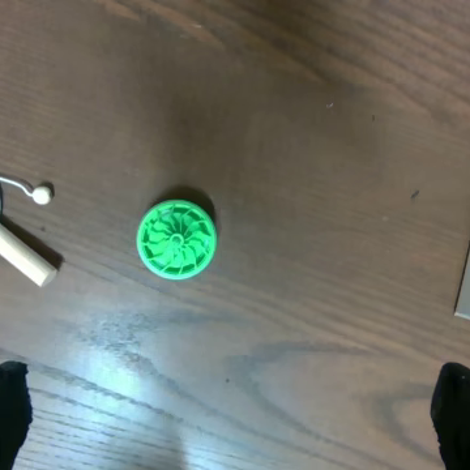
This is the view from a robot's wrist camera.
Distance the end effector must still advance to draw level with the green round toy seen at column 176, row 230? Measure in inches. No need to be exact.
7 in along the approach axis.
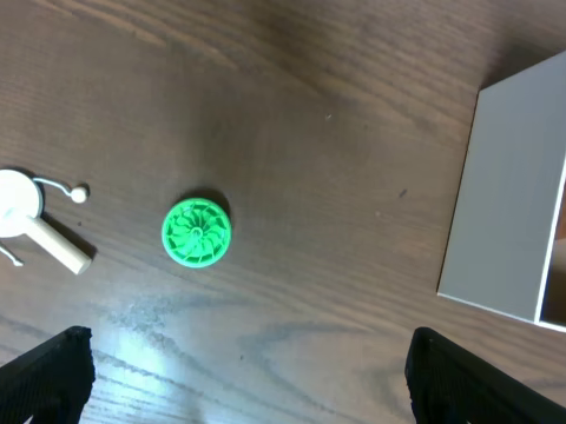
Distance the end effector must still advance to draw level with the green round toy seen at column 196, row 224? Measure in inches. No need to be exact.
7 in along the approach axis.
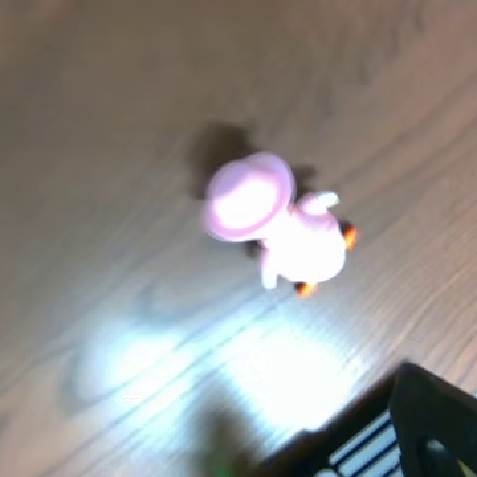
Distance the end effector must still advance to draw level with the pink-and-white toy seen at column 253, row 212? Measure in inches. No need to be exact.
7 in along the approach axis.
